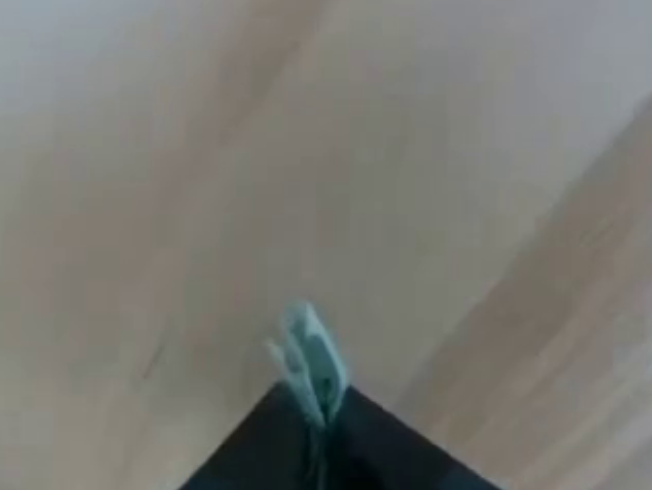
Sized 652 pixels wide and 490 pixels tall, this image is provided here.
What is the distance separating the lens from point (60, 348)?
10.8 cm

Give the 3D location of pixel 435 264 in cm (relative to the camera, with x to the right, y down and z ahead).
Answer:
(1.8, 0.3, 11.2)

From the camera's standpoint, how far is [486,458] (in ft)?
0.409

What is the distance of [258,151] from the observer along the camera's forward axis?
0.339ft

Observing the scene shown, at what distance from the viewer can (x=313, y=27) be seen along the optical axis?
0.099 metres

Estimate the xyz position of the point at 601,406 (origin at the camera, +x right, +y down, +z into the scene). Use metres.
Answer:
(0.050, 0.030, 0.124)

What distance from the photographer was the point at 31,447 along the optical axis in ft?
0.370

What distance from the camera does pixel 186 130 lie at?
0.101 m

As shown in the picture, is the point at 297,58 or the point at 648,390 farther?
the point at 648,390

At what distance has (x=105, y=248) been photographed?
0.342 feet

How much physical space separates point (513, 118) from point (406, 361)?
1.70 inches

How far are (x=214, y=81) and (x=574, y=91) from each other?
54mm

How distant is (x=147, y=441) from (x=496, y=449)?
0.064 metres

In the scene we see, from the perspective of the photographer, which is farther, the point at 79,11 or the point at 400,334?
the point at 400,334

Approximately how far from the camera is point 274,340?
112 mm

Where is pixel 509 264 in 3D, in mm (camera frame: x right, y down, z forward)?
(30, 3, 114)

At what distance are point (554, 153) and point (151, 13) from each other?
65mm

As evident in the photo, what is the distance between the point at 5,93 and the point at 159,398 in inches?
2.18

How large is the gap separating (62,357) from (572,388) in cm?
9.0

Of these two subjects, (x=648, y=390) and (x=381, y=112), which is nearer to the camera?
(x=381, y=112)

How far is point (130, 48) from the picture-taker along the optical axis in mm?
97
